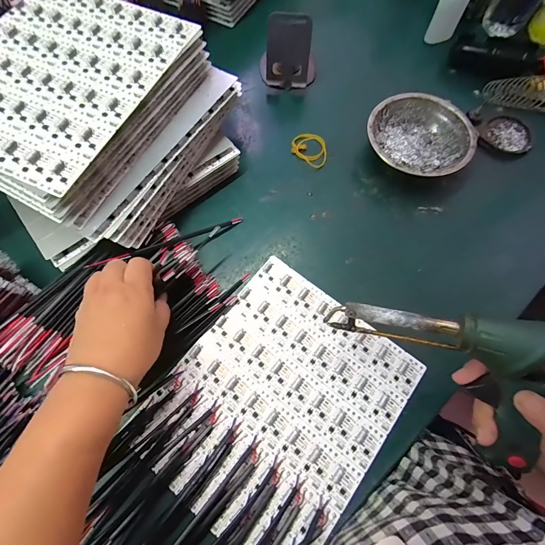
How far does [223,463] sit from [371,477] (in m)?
0.138

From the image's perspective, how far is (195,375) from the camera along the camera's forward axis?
320 mm

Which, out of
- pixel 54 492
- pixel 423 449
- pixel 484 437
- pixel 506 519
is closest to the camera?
pixel 54 492

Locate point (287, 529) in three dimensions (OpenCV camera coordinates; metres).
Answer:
(0.013, 0.225, 0.274)

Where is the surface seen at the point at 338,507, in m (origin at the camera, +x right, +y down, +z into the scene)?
(0.059, 0.209, 0.279)

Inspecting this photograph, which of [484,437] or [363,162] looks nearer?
[484,437]

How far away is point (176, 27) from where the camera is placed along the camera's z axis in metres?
0.331

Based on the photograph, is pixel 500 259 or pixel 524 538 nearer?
pixel 524 538

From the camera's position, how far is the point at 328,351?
0.329 metres

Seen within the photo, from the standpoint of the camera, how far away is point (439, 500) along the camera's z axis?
23.4 centimetres

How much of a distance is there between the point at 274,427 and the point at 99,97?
14.03 inches

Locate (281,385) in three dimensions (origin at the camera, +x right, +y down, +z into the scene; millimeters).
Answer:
(9, 114, 316)

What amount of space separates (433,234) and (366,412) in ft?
0.734

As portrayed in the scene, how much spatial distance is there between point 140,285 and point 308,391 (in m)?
0.191

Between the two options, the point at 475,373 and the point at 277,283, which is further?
the point at 277,283

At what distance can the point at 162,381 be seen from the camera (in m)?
0.319

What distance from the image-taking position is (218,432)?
0.987 ft

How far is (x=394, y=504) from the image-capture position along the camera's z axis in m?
0.250

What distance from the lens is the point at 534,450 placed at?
241mm

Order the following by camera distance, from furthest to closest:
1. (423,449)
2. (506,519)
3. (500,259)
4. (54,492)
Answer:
(500,259), (423,449), (506,519), (54,492)

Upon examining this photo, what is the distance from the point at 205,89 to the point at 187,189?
0.362 feet

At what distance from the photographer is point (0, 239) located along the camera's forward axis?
381mm

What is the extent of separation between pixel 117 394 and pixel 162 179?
0.691 feet
